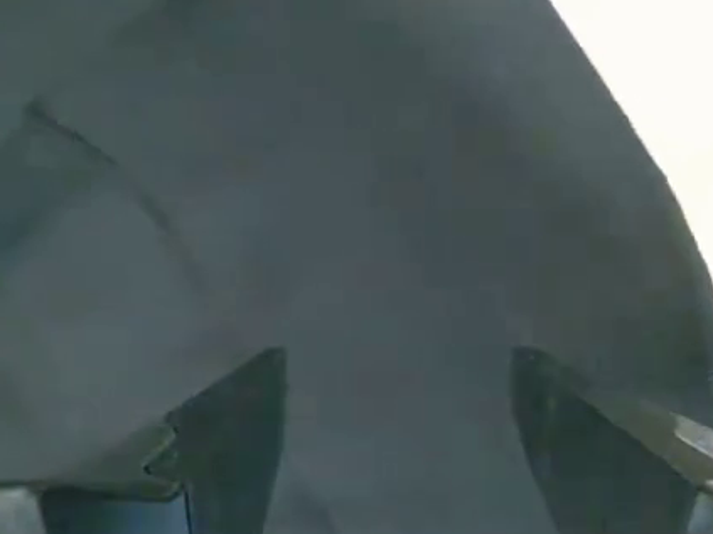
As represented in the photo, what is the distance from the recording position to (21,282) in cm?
16.7

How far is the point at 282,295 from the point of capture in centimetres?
14.8

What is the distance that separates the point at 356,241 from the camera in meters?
0.14

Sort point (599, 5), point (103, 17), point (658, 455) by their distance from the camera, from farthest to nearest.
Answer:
1. point (103, 17)
2. point (599, 5)
3. point (658, 455)

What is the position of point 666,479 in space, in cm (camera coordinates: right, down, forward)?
(3.5, 2.4, 6.2)

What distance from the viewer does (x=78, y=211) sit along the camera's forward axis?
15.7 centimetres

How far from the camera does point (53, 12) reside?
137 millimetres

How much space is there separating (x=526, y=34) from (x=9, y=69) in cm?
13.3

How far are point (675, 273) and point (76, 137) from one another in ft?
0.51

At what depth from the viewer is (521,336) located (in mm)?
137

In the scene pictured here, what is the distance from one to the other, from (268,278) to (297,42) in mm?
60

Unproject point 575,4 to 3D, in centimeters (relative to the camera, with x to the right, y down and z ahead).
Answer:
(4.7, -5.6, 11.8)

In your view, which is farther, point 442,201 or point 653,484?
point 442,201

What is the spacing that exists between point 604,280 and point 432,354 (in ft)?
0.15

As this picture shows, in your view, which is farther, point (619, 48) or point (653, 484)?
point (619, 48)

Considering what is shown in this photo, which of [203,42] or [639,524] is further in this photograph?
[203,42]

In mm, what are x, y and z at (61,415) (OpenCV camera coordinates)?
(-96, 48, 174)

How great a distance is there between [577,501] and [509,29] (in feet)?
0.31

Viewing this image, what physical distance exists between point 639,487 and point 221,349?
0.378ft

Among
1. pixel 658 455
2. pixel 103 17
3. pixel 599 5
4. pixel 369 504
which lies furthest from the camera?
pixel 369 504

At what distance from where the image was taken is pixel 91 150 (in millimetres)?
149

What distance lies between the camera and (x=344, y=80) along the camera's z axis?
0.13 m

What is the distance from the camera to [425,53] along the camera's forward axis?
12.3cm
